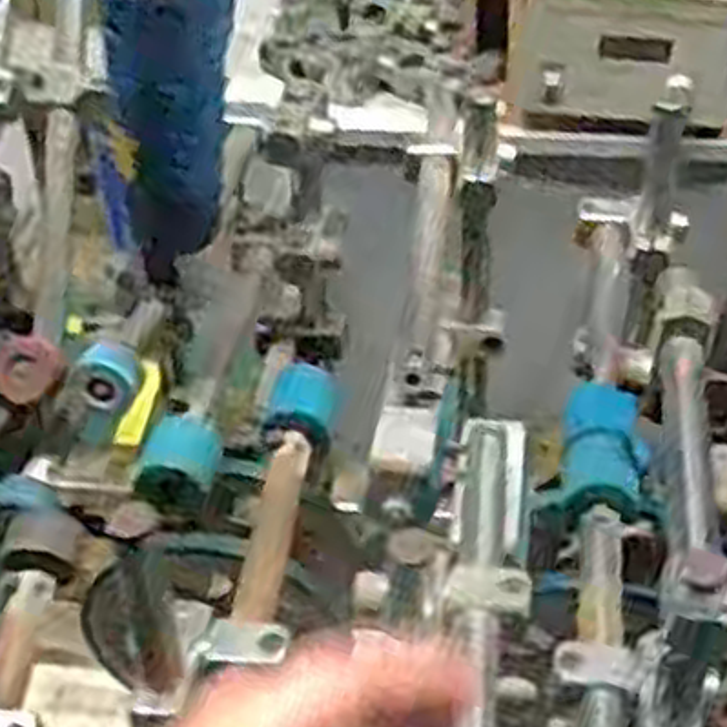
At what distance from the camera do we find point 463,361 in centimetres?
113.7

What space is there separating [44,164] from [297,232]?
205mm

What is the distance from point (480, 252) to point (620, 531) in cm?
35.6

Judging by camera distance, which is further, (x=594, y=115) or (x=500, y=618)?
(x=594, y=115)

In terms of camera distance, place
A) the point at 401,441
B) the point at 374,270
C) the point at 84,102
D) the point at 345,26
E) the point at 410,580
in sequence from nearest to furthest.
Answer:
the point at 410,580
the point at 401,441
the point at 84,102
the point at 374,270
the point at 345,26

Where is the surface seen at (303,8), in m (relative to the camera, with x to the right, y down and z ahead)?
(-0.059, -0.348, 1.311)

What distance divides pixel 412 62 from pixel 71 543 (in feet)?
1.764

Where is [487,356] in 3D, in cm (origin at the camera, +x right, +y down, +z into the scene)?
(10.9, -0.5, 114.1)

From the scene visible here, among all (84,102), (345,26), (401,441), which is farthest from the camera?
(345,26)

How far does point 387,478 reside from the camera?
812 mm

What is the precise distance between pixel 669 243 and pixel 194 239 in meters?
0.403

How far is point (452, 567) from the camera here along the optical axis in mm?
685

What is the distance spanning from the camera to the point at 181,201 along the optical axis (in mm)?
849

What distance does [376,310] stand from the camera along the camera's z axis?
1.126 meters

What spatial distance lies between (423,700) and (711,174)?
0.697 meters

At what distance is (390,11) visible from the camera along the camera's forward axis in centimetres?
129.9

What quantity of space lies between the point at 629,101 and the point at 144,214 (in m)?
0.466

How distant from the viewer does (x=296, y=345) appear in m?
1.139

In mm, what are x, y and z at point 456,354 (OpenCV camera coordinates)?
(80, -7, 1118)

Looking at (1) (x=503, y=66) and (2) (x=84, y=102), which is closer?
(2) (x=84, y=102)

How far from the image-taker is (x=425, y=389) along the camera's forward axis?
2.799ft

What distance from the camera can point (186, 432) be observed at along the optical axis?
89.9 centimetres

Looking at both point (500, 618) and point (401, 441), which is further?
point (401, 441)
